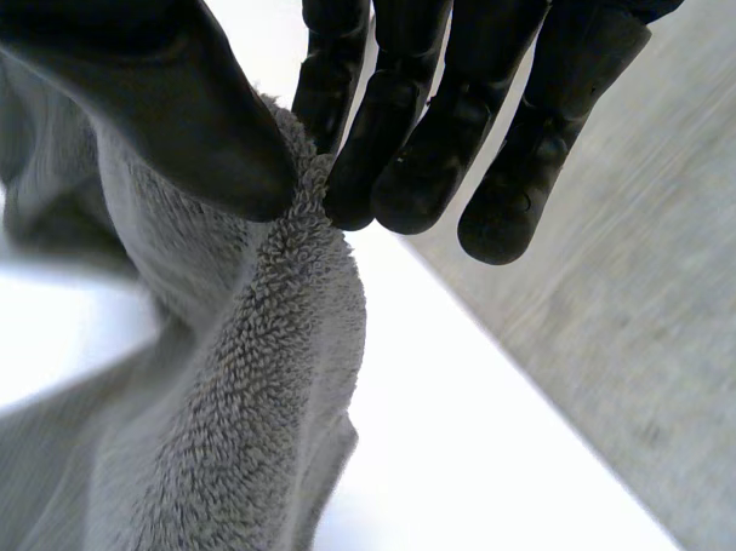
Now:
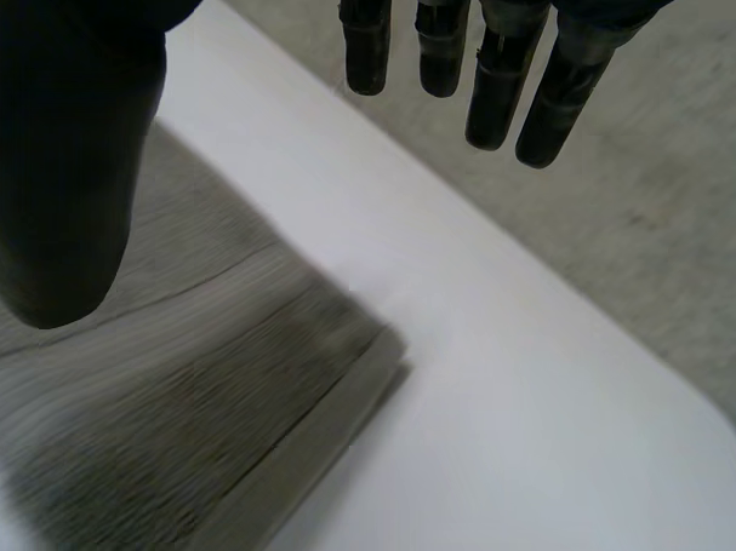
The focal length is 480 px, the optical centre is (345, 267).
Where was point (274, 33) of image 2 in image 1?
[449, 281]
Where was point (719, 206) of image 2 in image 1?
out of view
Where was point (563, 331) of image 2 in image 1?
out of view
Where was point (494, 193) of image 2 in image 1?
[666, 498]
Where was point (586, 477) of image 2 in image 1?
out of view
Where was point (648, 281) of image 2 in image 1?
out of view
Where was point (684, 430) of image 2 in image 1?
out of view
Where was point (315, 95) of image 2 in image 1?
[481, 355]
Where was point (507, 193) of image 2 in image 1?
[684, 504]
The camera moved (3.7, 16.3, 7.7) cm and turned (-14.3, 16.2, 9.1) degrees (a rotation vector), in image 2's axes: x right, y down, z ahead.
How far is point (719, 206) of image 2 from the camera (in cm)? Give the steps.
Same point in image 1: out of view, so can't triangulate
Depth ≈ 50.0 cm
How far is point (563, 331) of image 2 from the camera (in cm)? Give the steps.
Same point in image 1: out of view, so can't triangulate
Depth ≈ 51.0 cm
